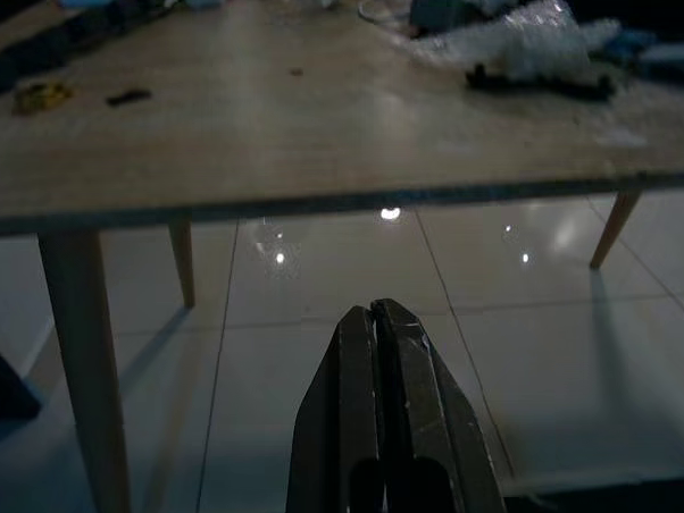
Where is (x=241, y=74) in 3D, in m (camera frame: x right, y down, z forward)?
(-0.079, -0.143, 0.365)

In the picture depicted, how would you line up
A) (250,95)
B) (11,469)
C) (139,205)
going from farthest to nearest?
(11,469), (250,95), (139,205)

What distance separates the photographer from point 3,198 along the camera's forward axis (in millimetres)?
243

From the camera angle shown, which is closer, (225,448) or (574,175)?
(574,175)

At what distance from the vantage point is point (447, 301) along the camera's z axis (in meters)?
1.149

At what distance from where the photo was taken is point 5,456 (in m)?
0.861

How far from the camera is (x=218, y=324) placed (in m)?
1.102

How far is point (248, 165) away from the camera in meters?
0.257

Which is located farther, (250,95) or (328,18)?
(328,18)

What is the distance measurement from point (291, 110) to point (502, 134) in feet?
0.444

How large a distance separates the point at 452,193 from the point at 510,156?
0.139 feet

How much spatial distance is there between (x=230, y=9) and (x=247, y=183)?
0.372 meters

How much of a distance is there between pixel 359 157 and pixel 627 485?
2.849ft

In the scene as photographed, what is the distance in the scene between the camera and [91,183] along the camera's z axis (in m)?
0.252

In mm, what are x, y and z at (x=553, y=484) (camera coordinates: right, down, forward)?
(373, 402, 814)

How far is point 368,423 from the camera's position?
6.9 cm

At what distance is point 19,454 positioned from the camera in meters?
0.864

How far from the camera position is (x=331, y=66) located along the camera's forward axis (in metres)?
0.370

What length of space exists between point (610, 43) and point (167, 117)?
34.0cm

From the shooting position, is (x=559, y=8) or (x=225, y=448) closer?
(x=559, y=8)

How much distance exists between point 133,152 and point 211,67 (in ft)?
0.457

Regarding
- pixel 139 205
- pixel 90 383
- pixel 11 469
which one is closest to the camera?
pixel 139 205

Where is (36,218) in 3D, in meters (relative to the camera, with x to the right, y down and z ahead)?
(-0.155, -0.019, 0.236)
